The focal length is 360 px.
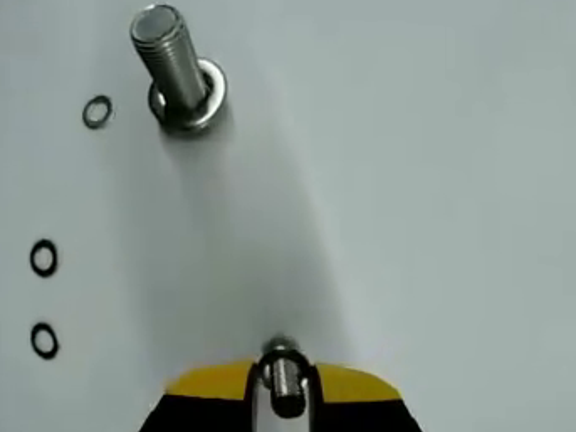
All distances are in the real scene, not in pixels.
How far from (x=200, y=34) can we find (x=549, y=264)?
0.230 meters

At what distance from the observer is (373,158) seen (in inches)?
6.40

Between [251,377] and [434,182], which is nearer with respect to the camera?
[251,377]

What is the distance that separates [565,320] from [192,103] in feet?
0.747

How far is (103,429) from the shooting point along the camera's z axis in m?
0.134

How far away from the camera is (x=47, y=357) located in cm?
13.8

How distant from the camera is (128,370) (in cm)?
14.1

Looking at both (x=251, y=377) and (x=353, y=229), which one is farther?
(x=353, y=229)

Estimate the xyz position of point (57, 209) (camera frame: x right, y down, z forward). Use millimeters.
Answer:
(-114, -3, 152)

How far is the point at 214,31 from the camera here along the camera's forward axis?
0.564ft

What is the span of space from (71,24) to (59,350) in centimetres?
19.2

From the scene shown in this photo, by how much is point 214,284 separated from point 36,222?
0.329ft

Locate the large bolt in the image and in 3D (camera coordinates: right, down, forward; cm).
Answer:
[170,71], at (-4.1, -5.2, 11.5)

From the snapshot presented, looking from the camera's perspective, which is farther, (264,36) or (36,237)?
(264,36)

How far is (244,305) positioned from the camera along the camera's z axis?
0.149 m

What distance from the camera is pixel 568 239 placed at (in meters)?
0.161

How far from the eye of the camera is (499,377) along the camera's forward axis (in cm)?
14.7

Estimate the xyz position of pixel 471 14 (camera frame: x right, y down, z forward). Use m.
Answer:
(0.122, -0.131, 0.185)

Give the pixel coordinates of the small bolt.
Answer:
(282,377)
